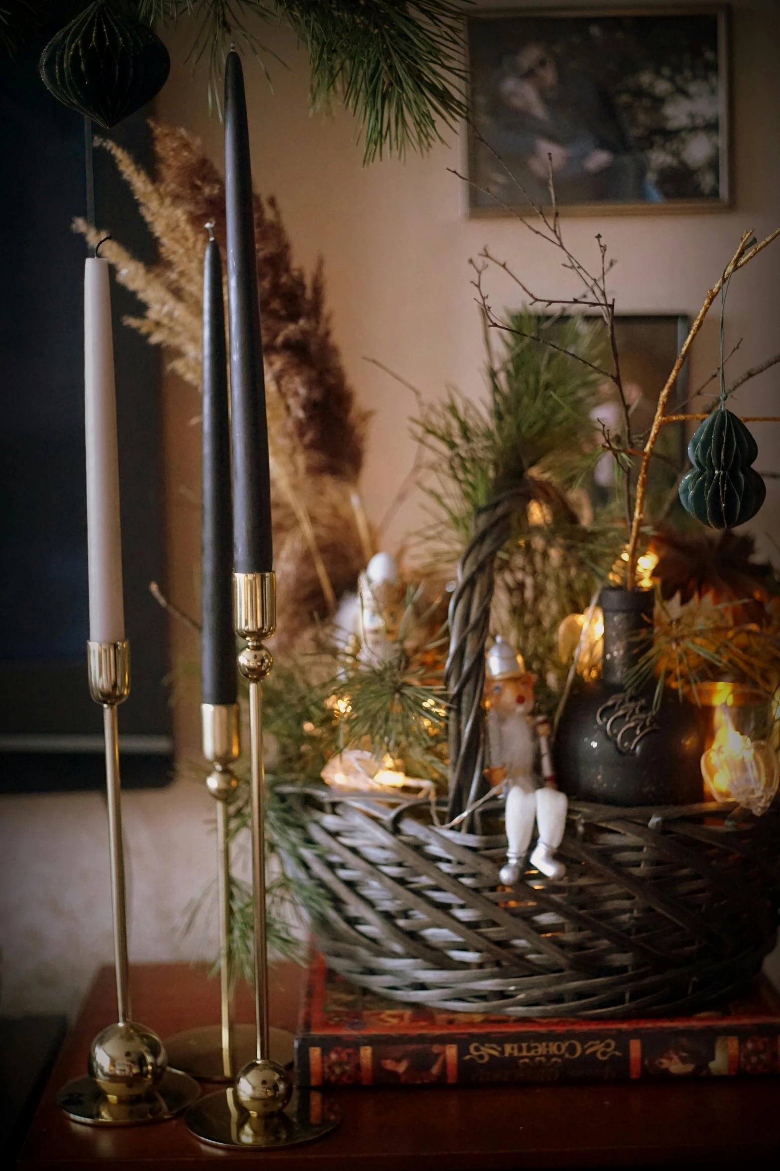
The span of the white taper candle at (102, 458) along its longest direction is 21.0 cm.
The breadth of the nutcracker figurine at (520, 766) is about 3.6 cm.
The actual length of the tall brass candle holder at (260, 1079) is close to 31.3 cm.
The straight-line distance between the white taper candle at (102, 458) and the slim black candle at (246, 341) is 11.5 cm.
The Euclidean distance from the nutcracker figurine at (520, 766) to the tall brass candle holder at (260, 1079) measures 22.7 cm.
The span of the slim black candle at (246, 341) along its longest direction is 27.3 cm.
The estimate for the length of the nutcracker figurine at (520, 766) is 14.0 cm.
